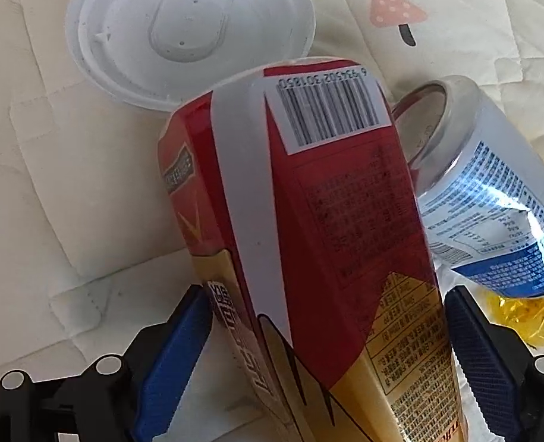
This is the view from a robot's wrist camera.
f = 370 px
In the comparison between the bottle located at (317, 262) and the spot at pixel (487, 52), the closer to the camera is the bottle located at (317, 262).
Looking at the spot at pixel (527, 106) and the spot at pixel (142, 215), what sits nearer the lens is the spot at pixel (142, 215).
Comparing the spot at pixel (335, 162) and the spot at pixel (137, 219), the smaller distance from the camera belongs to the spot at pixel (335, 162).
